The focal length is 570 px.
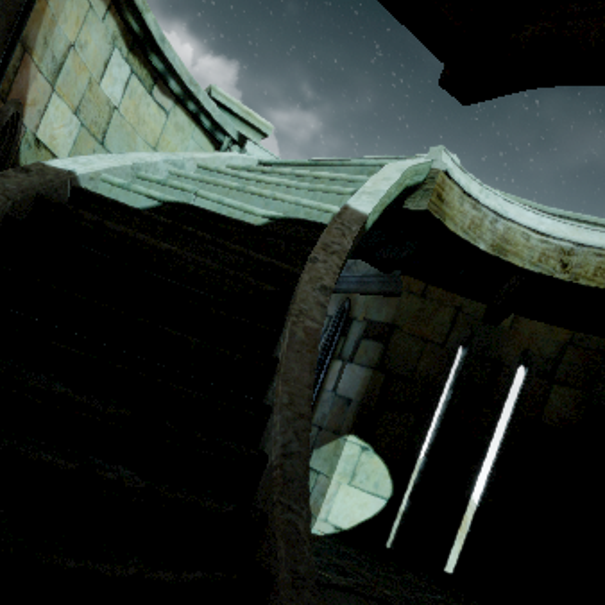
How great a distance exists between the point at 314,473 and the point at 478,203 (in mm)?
4814

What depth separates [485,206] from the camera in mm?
6273

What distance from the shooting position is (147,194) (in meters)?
5.05

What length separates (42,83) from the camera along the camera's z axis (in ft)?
15.5

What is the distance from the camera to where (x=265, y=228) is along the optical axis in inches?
193

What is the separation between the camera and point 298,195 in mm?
5911

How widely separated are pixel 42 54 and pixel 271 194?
2.16 metres

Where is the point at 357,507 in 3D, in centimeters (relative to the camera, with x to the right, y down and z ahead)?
(83, 314, 841)

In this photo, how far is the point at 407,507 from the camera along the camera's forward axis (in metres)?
8.67

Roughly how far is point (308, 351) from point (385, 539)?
18.2 ft

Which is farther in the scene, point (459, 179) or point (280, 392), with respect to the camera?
point (459, 179)

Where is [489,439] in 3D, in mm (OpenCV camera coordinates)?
(2802, 2078, 8493)

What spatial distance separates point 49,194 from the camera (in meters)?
4.40

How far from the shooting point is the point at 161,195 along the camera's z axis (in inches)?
198

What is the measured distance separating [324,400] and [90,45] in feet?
19.9

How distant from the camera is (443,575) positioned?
26.2ft

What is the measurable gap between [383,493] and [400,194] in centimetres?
469

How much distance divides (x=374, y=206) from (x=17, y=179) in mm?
2887

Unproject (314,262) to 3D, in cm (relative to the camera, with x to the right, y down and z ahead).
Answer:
(9, -29, 460)
